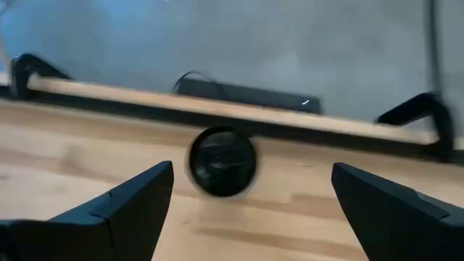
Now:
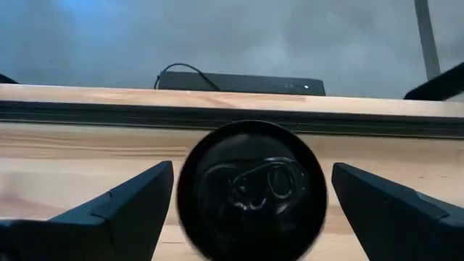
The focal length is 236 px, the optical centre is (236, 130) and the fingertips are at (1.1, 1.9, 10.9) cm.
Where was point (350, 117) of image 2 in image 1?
[327, 133]
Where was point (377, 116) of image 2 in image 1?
[351, 134]
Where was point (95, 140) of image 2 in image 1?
[130, 128]
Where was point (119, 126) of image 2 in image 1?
[148, 120]
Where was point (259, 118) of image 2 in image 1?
[258, 126]
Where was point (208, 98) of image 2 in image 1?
[216, 106]
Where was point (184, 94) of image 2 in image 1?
[198, 102]
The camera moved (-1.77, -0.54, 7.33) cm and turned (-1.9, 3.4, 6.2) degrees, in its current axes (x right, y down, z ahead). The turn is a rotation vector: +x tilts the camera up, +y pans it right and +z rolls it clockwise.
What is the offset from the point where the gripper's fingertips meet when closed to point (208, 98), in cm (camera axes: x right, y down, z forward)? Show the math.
Match in image 1: (216, 106)
Lens distortion: small
Without the rotation = (216, 106) rotated by (1.9, -3.4, -6.2) degrees = (199, 101)
Shift in x = 199 - 208 = -9 px, too small to triangulate
Depth by eye ≈ 24.6 cm
Right of the camera = (x - centre x) × depth / focal length = (208 - 236) × 24.6 / 236 = -2.9 cm
Down from the camera = (y - centre y) × depth / focal length = (98 - 130) × 24.6 / 236 = -3.3 cm
From the fingertips = (right, down, depth) - fingertips = (-2.9, -3.3, 24.6) - (1.1, 1.9, 10.9) = (-4.0, -5.2, 13.7) cm
Would closing now pinch that exact spot? no
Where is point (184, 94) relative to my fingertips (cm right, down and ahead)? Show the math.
Match in image 1: (198, 102)
Lens distortion: small
Without the rotation = (198, 102) rotated by (1.9, -3.4, -6.2) degrees = (180, 99)
Shift in y = 99 - 94 = 5 px, too small to triangulate
Depth by eye ≈ 24.8 cm
Right of the camera = (x - centre x) × depth / focal length = (184 - 236) × 24.8 / 236 = -5.5 cm
Down from the camera = (y - centre y) × depth / focal length = (94 - 130) × 24.8 / 236 = -3.8 cm
From the fingertips = (right, down, depth) - fingertips = (-5.5, -3.8, 24.8) - (1.1, 1.9, 10.9) = (-6.6, -5.7, 13.9) cm
Would closing now pinch that exact spot? no
